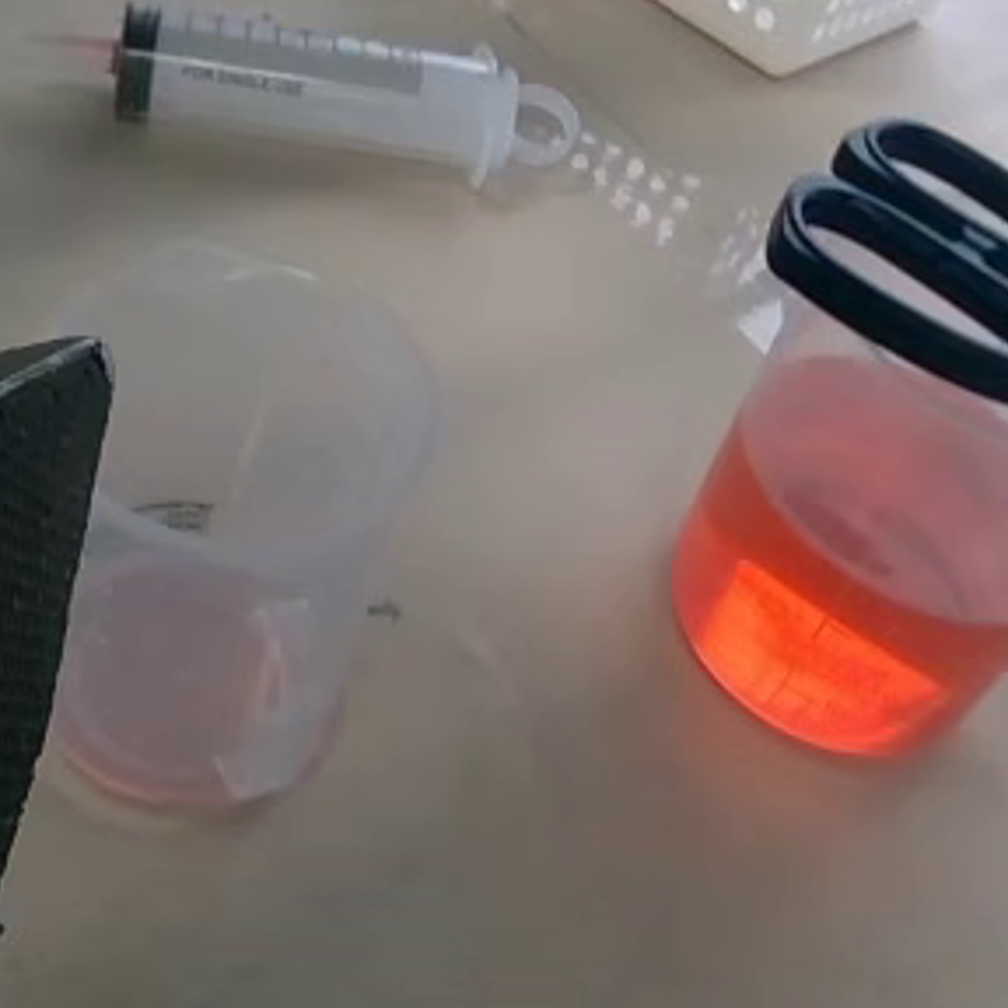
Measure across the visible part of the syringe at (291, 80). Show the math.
Physical span ≈ 16.8 cm
Endpoints: (85, 43), (574, 132)
Span in pixels = √((574 − 85)² + (132 − 43)²) = 497 px
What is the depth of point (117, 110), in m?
0.410
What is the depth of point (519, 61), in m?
0.518
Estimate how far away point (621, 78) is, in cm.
52.7
